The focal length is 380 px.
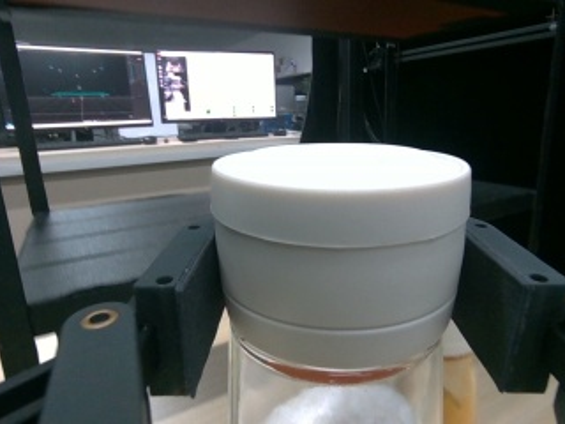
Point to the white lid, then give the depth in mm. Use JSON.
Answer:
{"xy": [339, 232], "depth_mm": 63}

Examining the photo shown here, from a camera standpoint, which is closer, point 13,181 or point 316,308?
point 316,308

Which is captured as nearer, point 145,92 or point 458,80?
point 458,80

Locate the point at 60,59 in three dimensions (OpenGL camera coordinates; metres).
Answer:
(-0.899, 0.623, -1.604)

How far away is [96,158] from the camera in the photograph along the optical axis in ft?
4.298

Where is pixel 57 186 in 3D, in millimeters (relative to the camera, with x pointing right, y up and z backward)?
(-737, 84, -1297)

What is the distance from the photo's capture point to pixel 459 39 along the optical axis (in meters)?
1.102

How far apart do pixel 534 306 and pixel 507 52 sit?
3.832 ft

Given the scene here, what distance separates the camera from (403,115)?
1321 millimetres

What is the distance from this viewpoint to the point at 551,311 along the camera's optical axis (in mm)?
66

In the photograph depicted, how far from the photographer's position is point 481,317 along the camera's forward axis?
80 millimetres

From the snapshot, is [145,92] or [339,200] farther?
[145,92]

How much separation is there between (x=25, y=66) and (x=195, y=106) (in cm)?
66.4

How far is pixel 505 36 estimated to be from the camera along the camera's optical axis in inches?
38.44

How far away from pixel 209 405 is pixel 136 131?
5.596ft

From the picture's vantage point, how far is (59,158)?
1.267 meters

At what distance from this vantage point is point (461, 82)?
1.116 metres

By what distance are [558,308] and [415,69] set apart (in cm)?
134.3
